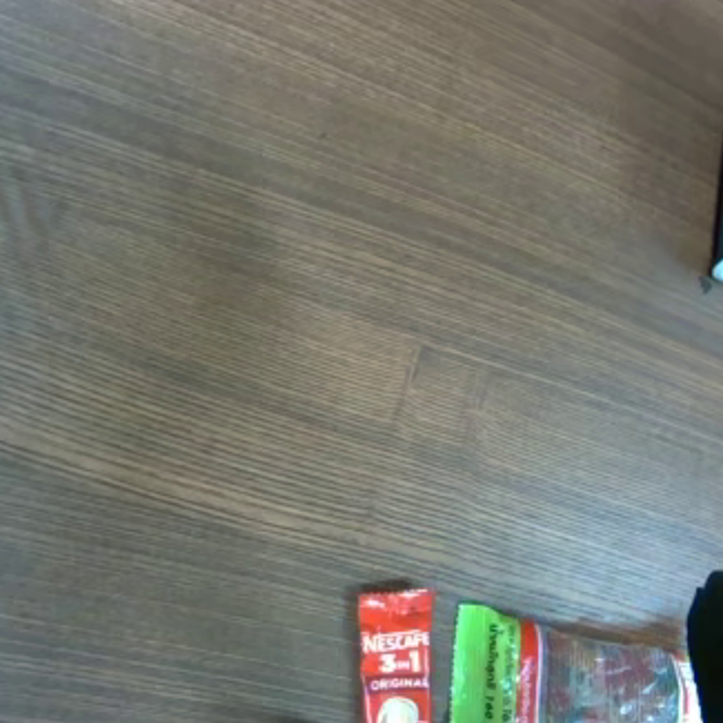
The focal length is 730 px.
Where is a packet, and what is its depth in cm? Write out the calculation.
Location: (394, 612)
Endpoints: (361, 672), (428, 672)
Size in pixels = 428 - 361 = 67 px
Actual size ≈ 3.0 cm
Depth = focal length * actual size / size in pixels = 730 * 3.0 / 67 = 32.7 cm
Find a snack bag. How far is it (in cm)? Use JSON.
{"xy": [563, 692], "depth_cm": 33.7}
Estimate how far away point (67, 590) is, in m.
0.278
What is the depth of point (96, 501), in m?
0.284
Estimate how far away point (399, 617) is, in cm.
31.5
